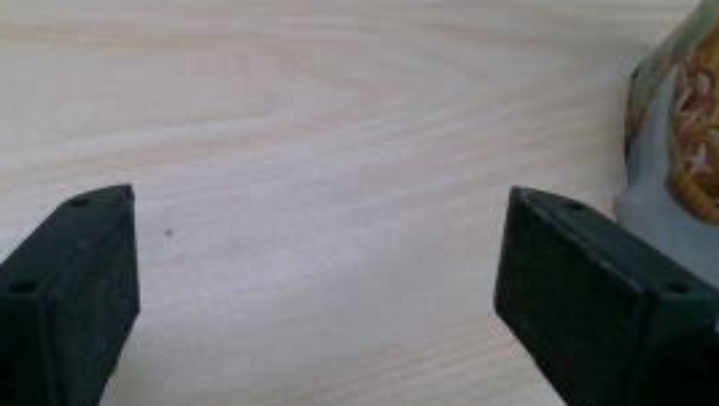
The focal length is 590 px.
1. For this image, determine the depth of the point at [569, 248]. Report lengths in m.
0.090 m
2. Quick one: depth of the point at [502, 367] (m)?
0.138 m
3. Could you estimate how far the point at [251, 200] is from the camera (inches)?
5.5 in
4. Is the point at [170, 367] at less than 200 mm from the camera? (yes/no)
yes
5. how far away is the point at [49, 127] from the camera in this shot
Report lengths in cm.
13.0 cm
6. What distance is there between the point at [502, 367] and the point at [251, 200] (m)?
0.070 m
